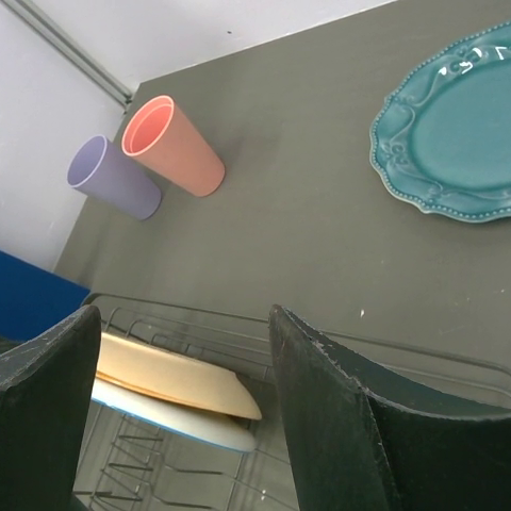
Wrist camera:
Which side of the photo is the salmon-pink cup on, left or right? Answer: left
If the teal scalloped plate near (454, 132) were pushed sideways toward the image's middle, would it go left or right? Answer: left
